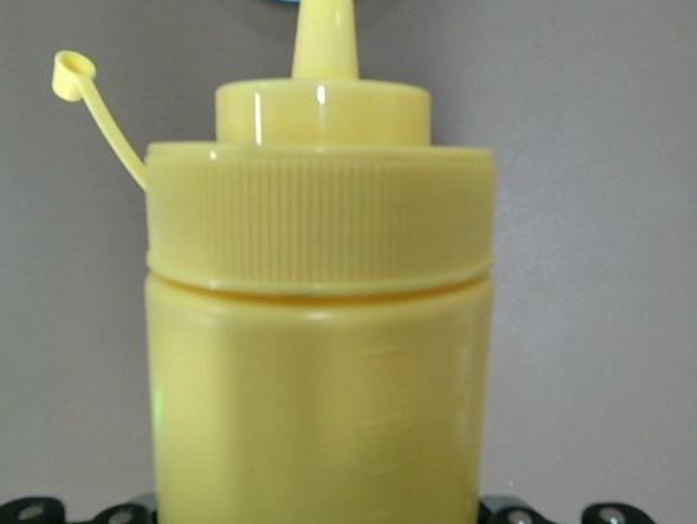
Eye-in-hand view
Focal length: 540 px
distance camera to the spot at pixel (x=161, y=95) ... 434 millimetres
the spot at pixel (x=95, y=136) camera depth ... 450 millimetres
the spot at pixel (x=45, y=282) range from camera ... 478 millimetres
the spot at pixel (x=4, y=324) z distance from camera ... 492 millimetres
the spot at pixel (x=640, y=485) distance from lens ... 404 millimetres
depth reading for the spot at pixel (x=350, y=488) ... 75 millimetres
